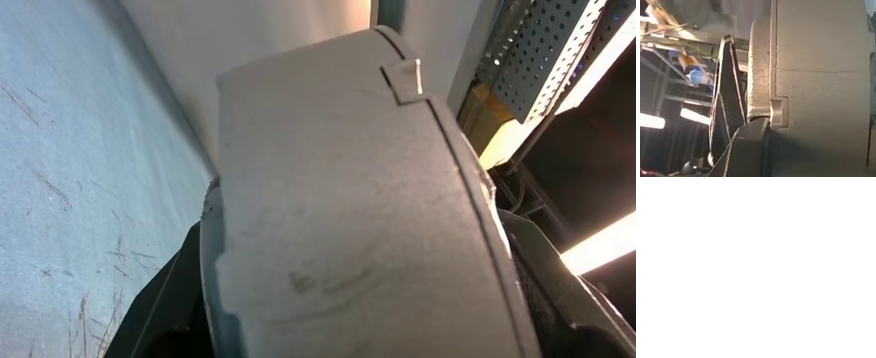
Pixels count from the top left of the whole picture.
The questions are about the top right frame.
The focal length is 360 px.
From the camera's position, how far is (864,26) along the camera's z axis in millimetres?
95

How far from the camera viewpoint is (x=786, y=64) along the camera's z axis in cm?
9.3

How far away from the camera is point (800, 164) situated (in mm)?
92

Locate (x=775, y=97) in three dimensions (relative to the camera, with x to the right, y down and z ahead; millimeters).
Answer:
(4, 2, 91)

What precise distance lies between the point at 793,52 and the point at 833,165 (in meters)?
0.031

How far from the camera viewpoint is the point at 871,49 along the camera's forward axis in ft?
0.304

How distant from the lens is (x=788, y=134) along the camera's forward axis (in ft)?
0.294

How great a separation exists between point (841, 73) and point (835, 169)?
25 millimetres

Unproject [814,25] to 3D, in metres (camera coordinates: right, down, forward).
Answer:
(0.015, -0.017, 0.096)

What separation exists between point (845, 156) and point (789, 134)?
0.016 m

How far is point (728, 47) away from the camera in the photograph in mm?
126

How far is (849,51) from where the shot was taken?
92 mm

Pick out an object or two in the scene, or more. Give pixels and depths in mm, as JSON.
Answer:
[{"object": "grey housing", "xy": [820, 76], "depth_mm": 90}]

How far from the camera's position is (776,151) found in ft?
0.299
